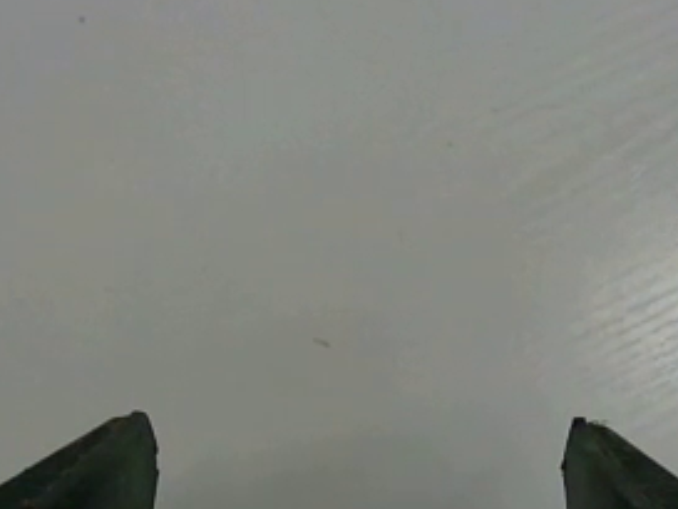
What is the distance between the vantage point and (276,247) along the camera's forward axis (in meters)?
0.246

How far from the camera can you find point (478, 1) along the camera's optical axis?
0.247 meters

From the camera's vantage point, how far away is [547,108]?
23.9 centimetres

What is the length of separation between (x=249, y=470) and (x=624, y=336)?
0.096 m

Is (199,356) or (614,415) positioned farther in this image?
(199,356)

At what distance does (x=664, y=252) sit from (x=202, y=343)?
11.5 cm

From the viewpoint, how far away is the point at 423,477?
0.230m

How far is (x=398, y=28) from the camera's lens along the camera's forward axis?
25.0 centimetres

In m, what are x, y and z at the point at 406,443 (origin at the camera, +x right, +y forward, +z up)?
(0.016, 0.232, -0.046)

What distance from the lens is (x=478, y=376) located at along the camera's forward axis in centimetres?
23.1

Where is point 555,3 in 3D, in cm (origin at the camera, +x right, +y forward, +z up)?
(5.4, 24.4, 6.2)

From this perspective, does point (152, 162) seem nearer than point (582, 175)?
No

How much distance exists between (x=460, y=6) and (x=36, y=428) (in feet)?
0.498

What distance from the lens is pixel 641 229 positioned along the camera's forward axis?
0.755ft

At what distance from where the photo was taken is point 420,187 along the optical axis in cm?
24.2

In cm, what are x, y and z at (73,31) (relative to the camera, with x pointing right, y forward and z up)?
(-7.0, 26.7, 5.9)

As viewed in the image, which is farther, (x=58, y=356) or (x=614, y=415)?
(x=58, y=356)

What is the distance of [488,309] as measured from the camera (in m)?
0.234

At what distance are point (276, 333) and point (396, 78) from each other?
0.232 feet

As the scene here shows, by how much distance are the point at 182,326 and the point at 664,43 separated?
0.138 m

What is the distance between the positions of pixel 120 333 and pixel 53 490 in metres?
0.140
